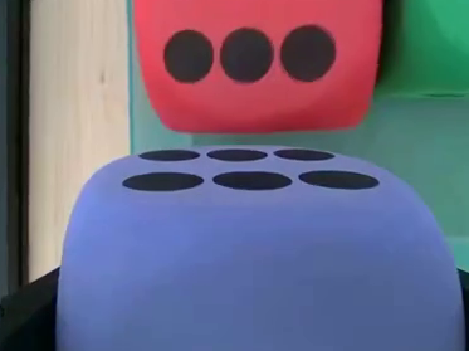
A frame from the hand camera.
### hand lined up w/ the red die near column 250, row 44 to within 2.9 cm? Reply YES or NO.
NO

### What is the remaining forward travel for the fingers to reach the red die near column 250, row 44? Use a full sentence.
The forward offset of the red die near column 250, row 44 from the gripper's fingertips along the gripper's axis is 30 mm.

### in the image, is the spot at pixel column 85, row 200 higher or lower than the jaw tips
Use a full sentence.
In the image, the spot at pixel column 85, row 200 appears higher than the jaw tips.

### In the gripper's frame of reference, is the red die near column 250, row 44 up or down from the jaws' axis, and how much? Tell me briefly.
You'd move 56 mm up.

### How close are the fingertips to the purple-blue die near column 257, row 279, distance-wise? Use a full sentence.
The gap from the gripper tips to the purple-blue die near column 257, row 279 is around 48 mm.

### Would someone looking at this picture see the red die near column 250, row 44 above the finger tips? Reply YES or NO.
YES.

